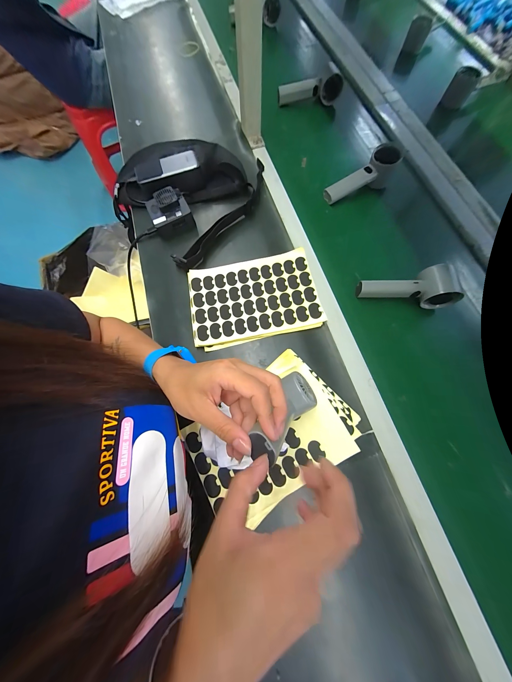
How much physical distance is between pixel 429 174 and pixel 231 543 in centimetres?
72.3

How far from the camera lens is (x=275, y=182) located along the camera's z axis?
1.605 feet

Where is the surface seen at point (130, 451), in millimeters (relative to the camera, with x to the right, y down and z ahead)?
(-108, 95, 186)

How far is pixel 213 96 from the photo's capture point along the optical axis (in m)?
0.57

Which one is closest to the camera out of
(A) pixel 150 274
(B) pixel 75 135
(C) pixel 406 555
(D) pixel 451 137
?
(C) pixel 406 555

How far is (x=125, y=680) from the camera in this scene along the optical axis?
0.13m

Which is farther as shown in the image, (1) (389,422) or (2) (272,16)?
(2) (272,16)

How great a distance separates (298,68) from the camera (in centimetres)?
71.6

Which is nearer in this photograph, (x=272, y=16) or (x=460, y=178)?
(x=460, y=178)

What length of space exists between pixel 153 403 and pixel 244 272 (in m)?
0.28

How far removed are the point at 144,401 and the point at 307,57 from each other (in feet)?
3.63

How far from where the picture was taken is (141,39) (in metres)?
0.70

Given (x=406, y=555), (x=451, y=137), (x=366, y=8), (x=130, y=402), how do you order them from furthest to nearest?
(x=366, y=8) > (x=451, y=137) > (x=406, y=555) > (x=130, y=402)

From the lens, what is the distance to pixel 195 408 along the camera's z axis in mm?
190

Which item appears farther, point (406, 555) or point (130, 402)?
point (406, 555)

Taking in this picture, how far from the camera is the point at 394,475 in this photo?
0.30 m

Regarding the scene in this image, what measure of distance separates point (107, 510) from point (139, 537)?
33mm

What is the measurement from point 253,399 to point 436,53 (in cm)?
124.3

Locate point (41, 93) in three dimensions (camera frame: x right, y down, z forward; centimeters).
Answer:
(-138.6, -160.5, 139.5)

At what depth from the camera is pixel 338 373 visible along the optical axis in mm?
352

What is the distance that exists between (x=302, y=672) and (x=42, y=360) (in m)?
0.45

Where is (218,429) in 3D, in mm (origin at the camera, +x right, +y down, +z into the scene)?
(-32, 75, 183)

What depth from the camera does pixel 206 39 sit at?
69.1 cm
